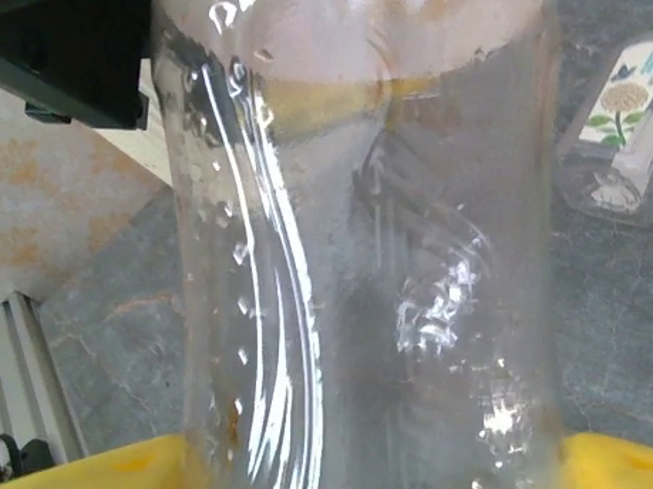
Looking down the gripper's axis, how far ahead of the tips is the bottle at pixel 623,148? Report lengths in meters. Answer in JSON.
=> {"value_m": 0.216}
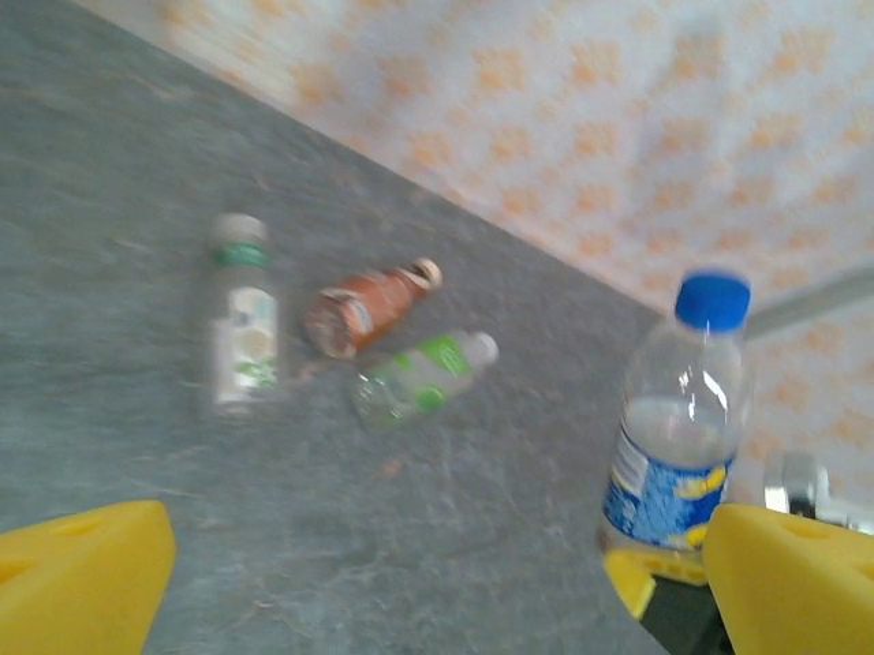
Looking down the gripper's axis, how far ahead of the tips is the brown bottle? Report lengths in meters. Answer in JSON.
=> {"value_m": 0.329}
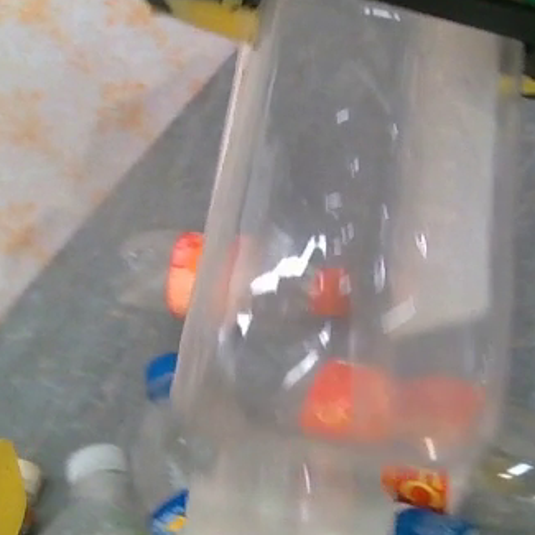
Looking down the gripper's axis, how far ahead of the tips is the white cap at pixel 101,458? Report lengths in meters. Answer in JSON.
=> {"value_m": 0.206}
